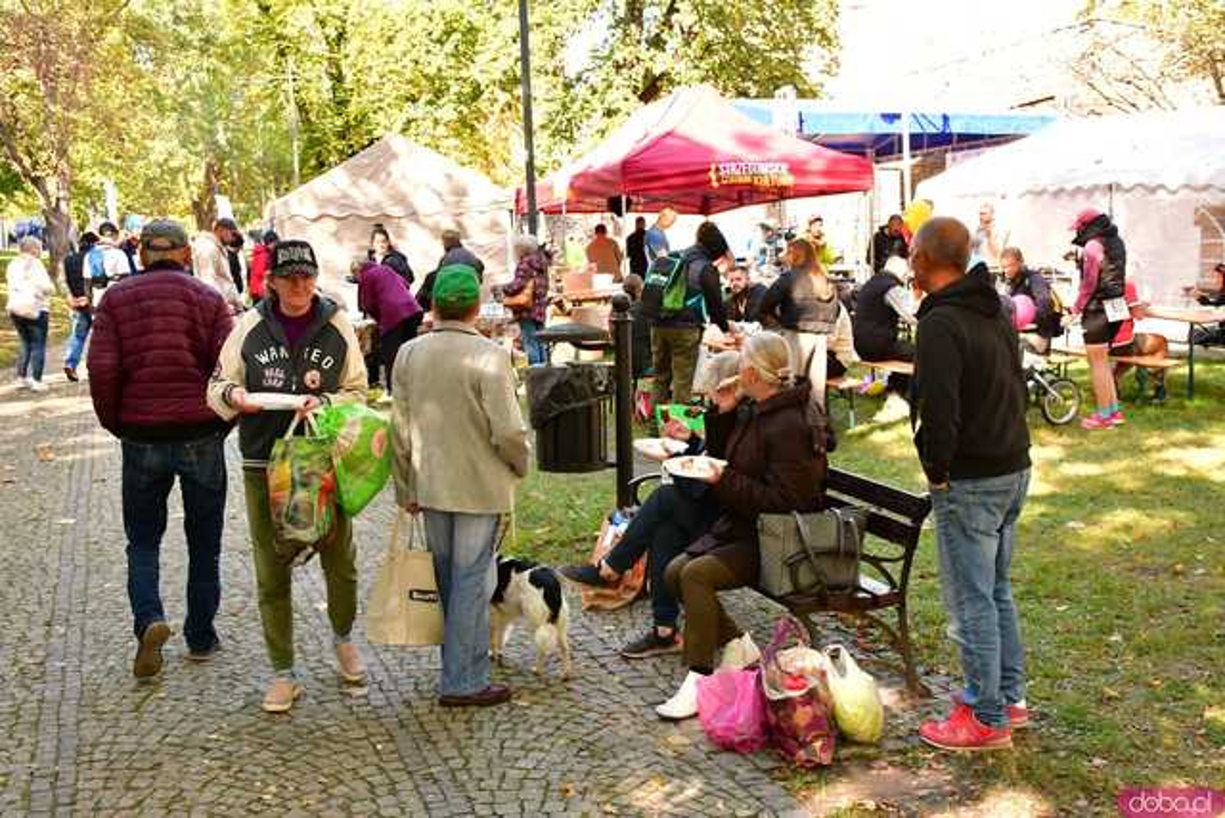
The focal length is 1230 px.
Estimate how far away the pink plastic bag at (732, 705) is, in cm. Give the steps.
Endpoints: (733, 668), (733, 751)
True size: about 30.6 cm
Size in pixels = 751 - 668 = 83 px
Distance from the camera = focal length * true size / size in pixels = 1230 * 30.6 / 83 = 453.5 cm
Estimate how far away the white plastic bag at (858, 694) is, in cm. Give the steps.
Endpoints: (839, 643), (863, 744)
True size: about 37.0 cm
Size in pixels = sqrt((863 - 839)^2 + (744 - 643)^2) = 104 px
Distance from the camera = focal length * true size / size in pixels = 1230 * 37.0 / 104 = 437.6 cm
